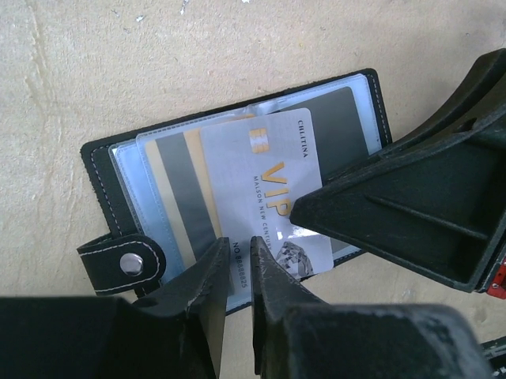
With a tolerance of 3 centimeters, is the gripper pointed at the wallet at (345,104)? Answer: No
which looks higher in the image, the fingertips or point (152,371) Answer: The fingertips are higher in the image.
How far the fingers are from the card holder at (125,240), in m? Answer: 0.053 meters from the fingertips.
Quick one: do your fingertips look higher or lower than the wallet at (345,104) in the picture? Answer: The fingertips are lower in the picture.
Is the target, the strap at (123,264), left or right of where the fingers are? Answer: Confirmed: left.
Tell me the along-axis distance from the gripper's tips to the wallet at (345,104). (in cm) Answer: Estimated 6.4 centimeters.
